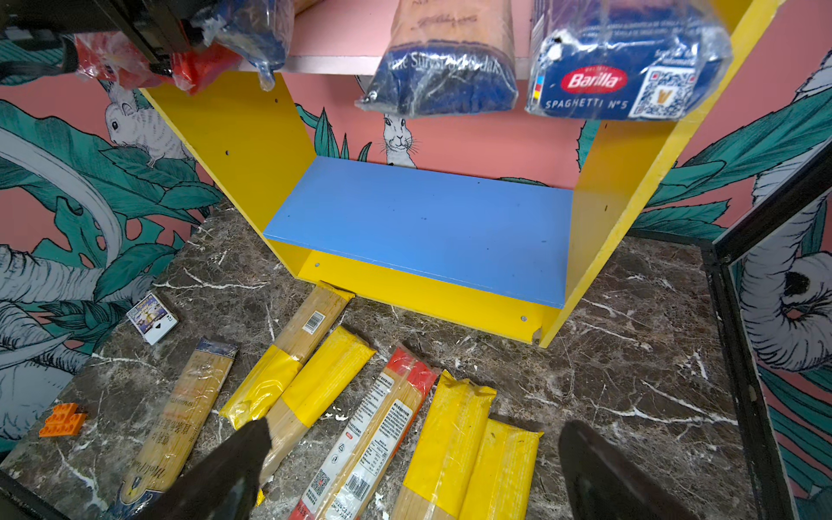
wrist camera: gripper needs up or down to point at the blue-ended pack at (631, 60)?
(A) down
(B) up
B
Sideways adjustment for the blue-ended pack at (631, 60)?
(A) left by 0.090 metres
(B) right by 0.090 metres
B
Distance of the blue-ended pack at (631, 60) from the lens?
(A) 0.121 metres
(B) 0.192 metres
A
